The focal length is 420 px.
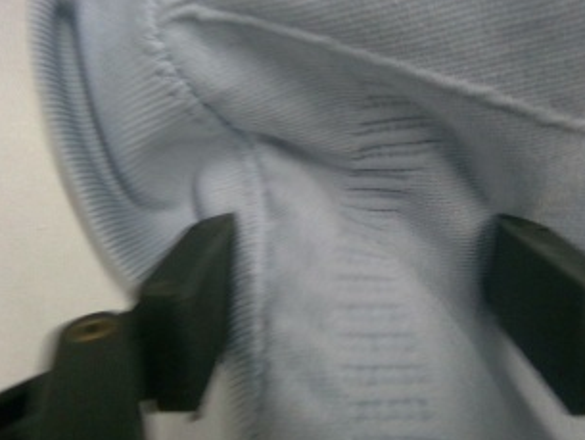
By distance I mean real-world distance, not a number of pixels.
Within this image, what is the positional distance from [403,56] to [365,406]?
6.8 cm

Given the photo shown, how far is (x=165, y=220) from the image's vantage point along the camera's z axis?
10.0cm

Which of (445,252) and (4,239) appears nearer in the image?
(445,252)

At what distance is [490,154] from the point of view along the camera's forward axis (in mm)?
80

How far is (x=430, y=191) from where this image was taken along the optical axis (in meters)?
0.089

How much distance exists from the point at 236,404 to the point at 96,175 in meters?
0.059

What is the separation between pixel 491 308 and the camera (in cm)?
8.9

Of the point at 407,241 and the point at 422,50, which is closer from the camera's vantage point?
the point at 422,50

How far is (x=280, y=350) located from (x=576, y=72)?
7.5 centimetres

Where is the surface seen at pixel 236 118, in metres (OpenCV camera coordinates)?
(-0.011, -0.021, 0.088)

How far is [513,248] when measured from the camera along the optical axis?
82 mm

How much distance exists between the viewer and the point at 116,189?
99mm

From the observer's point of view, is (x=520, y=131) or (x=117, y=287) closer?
(x=520, y=131)

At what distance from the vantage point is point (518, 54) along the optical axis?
0.067 meters

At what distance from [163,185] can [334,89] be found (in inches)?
1.76

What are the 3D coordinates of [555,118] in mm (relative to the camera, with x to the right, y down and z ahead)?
(47, -18, 71)

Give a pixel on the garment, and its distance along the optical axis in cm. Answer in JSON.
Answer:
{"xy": [380, 133], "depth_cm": 8.5}

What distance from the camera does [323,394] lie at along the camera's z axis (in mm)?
85
